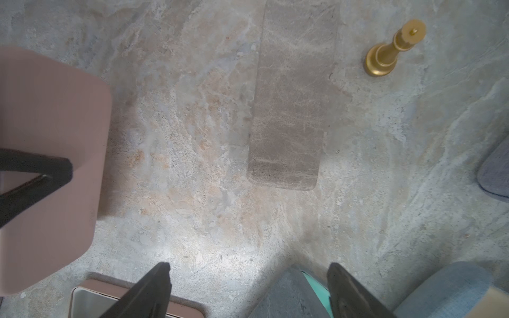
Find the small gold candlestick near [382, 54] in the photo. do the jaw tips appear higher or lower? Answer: lower
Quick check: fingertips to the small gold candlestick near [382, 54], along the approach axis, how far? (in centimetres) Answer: 13.4cm
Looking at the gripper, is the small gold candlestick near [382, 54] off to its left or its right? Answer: right
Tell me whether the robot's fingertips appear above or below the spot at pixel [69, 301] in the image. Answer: above
